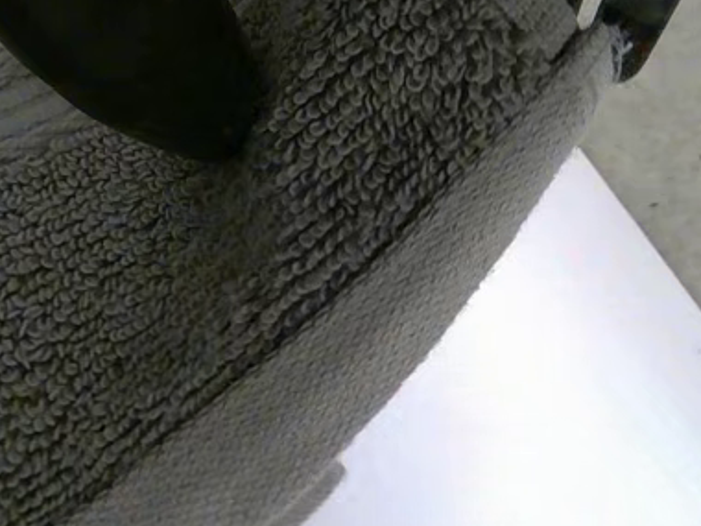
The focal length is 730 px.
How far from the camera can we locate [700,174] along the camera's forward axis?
50.8 cm

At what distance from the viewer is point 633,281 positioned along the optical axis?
47.6 cm

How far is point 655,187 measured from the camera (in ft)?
1.719

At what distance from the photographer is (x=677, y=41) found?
0.492 m

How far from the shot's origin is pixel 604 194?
0.521 meters

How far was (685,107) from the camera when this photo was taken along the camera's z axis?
501mm

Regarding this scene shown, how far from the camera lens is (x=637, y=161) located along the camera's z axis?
0.526m

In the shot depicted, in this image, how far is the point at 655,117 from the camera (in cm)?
51.2
